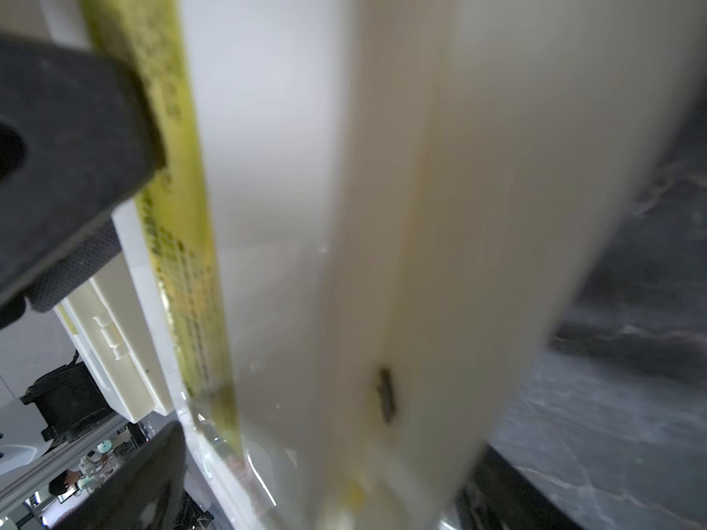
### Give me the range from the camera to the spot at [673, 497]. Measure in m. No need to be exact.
It's about 0.11 metres away.

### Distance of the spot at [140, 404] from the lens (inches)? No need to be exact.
Maybe 7 inches.

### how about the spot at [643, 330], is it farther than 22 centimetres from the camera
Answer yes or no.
no

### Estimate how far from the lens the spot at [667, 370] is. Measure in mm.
About 101 millimetres from the camera.

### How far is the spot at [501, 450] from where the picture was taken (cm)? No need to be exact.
14 centimetres or so.

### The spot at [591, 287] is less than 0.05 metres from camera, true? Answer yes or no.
no

